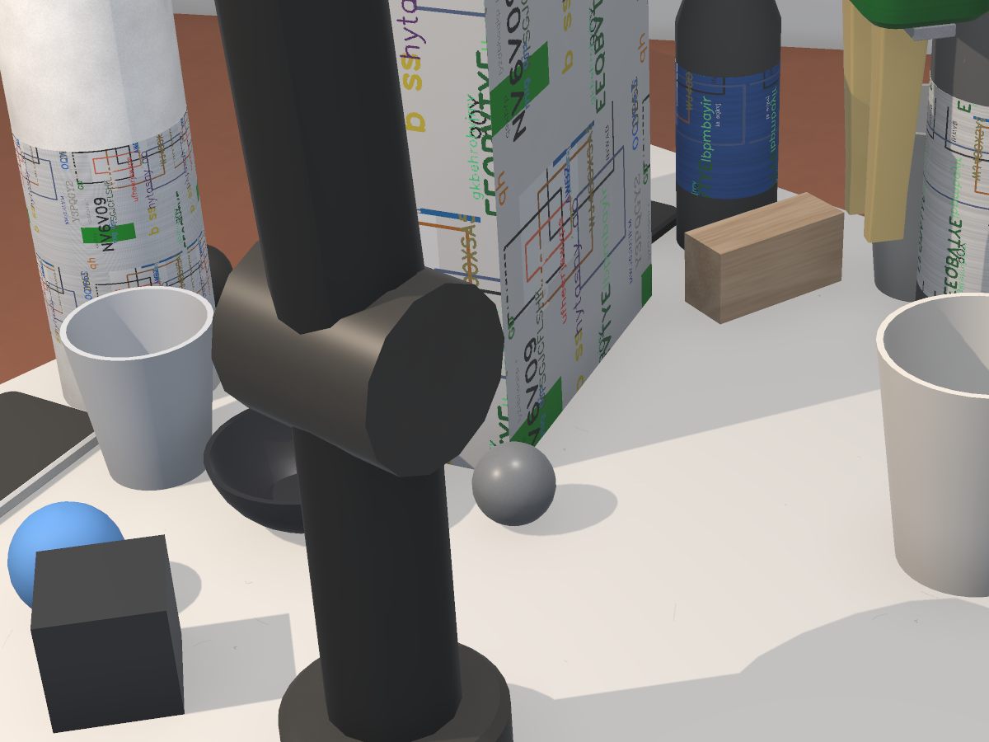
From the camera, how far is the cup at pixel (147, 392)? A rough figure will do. Approximately 926 mm.
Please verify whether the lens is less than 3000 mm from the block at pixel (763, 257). yep
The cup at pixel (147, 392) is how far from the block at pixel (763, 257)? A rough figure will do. Close to 356 mm.
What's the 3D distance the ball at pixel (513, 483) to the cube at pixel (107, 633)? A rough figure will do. It comes to 206 mm.
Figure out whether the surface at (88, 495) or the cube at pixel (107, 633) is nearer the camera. Pretty sure it's the cube at pixel (107, 633).
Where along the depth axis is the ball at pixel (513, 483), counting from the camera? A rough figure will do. About 897 mm from the camera.
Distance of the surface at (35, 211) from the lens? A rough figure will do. It's 977 mm away.
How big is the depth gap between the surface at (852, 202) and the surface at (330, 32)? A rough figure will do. 366 mm.
